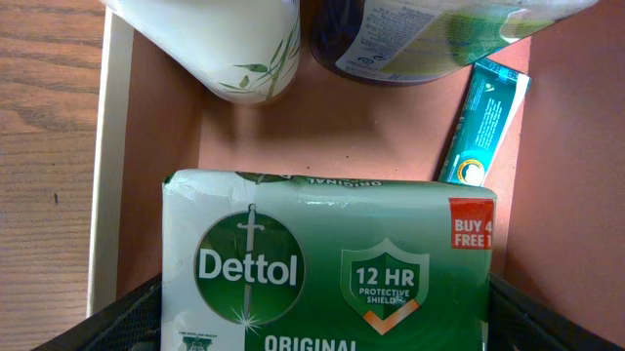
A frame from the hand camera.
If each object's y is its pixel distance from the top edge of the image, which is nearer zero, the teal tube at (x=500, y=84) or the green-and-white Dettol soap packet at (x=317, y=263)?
The teal tube.
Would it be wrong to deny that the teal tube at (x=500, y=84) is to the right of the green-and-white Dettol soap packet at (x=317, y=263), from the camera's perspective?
Yes.
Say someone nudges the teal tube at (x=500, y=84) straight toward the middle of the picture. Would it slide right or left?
Left.
